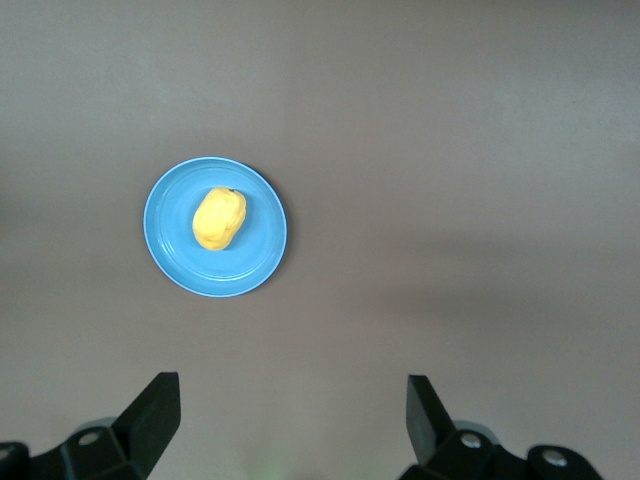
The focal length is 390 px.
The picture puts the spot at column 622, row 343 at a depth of 59.7 cm.
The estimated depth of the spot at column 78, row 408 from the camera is 63.2 cm.
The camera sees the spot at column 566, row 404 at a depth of 62.0 cm.
